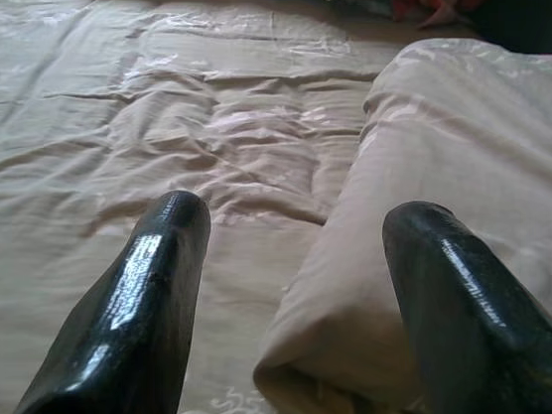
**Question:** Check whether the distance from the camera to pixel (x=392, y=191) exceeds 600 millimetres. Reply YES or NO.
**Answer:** NO.

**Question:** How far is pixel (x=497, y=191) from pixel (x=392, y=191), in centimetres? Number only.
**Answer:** 9.7

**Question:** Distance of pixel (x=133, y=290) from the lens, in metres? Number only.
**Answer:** 0.063

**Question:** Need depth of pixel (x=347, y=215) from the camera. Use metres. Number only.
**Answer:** 0.348

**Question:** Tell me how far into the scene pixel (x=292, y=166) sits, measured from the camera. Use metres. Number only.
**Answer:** 0.550

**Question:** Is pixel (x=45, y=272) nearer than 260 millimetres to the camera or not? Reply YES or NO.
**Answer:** NO.

